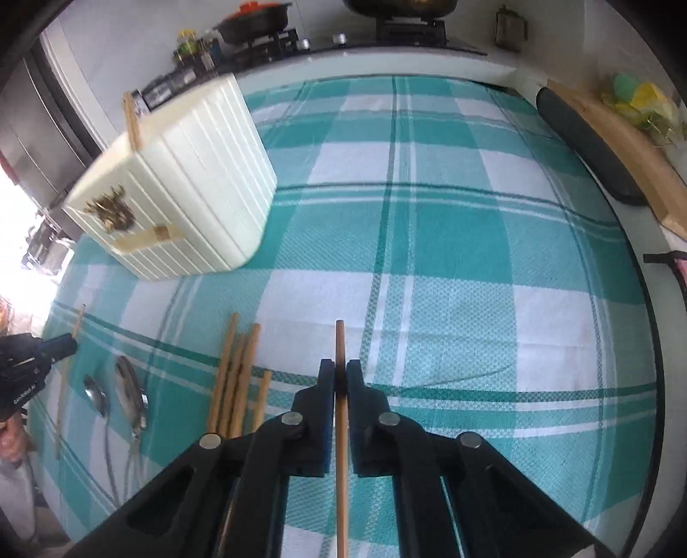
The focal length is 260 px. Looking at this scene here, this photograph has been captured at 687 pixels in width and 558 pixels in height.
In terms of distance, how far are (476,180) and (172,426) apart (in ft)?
1.08

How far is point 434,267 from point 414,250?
0.02 meters

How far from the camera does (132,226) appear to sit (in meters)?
0.14

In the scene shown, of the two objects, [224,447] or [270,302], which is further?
[270,302]

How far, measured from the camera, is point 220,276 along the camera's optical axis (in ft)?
0.67

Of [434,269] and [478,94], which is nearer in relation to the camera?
[434,269]

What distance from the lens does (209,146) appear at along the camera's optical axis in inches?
5.06

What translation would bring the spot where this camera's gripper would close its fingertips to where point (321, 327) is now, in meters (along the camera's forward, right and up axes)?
(0.038, -0.012, 0.017)

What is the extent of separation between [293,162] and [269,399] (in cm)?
23.8

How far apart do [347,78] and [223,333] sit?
0.49 meters

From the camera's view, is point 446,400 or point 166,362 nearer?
point 446,400

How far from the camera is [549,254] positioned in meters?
0.16

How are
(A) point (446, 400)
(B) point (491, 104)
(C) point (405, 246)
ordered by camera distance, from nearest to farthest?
(A) point (446, 400), (C) point (405, 246), (B) point (491, 104)

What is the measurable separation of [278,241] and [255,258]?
0.92 inches

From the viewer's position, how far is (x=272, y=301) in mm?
183

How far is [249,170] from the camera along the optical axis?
0.18m

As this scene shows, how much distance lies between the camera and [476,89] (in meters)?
0.31

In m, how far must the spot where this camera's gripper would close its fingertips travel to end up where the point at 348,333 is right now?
0.04

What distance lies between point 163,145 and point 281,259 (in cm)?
12.2

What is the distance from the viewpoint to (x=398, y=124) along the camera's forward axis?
0.883 ft

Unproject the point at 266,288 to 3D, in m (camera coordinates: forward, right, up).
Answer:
(0.189, -0.053, 0.006)

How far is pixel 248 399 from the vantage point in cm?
15.2

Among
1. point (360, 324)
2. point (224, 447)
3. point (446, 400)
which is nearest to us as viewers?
point (224, 447)

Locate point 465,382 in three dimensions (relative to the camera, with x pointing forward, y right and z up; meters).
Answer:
(0.134, 0.073, -0.049)

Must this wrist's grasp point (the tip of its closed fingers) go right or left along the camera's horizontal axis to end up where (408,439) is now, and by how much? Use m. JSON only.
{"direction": "right", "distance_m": 0.019}

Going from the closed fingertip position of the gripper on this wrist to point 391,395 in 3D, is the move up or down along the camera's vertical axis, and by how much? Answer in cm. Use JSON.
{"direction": "down", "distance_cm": 2.0}

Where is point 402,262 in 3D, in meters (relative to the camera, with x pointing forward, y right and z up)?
(0.178, 0.044, 0.023)
